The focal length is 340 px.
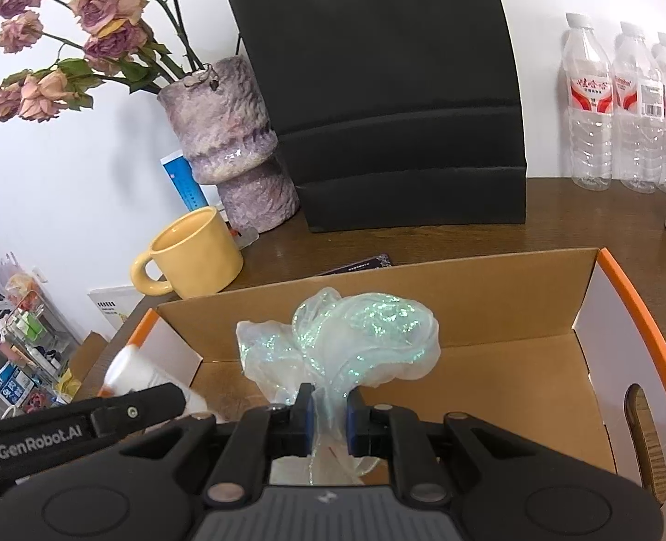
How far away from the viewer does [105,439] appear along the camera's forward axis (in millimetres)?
85

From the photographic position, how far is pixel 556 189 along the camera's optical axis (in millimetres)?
359

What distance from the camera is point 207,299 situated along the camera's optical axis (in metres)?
0.241

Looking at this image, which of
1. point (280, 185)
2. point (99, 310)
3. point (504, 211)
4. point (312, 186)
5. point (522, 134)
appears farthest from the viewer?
point (99, 310)

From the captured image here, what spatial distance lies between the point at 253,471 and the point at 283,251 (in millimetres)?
367

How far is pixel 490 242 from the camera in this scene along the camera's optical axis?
0.315 meters

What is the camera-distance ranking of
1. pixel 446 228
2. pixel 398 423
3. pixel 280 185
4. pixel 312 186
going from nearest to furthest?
pixel 398 423 → pixel 446 228 → pixel 312 186 → pixel 280 185

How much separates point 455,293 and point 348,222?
21.5 cm

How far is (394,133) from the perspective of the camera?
12.36 inches

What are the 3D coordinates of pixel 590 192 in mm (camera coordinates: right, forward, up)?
(322, 336, 109)

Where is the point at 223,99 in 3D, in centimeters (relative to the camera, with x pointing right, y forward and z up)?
(-12.7, 35.7, 20.6)

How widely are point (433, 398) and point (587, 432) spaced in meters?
0.104

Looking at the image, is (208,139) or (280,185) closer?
(208,139)

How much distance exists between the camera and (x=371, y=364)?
12.6cm

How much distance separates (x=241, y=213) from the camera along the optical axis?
45.3 cm

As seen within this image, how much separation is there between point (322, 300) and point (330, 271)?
0.590ft

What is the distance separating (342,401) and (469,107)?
27.8 cm

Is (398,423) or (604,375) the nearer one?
(398,423)

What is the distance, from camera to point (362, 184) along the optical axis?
1.188 ft

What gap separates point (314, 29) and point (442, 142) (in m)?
0.165

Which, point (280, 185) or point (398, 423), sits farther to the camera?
point (280, 185)

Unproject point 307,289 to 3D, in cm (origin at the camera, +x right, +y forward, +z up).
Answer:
(-1.7, 22.0, -1.2)

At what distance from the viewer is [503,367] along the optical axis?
20.1 cm
